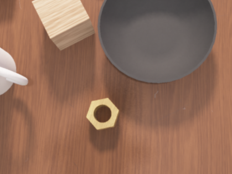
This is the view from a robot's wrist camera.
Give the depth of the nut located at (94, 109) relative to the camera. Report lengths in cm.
44.4 centimetres
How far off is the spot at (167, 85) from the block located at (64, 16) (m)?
0.169 metres
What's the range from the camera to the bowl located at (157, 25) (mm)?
475 millimetres
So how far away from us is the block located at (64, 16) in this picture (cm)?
43.1 centimetres
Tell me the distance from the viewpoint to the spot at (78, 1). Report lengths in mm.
433 millimetres
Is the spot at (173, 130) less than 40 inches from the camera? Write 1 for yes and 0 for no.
1
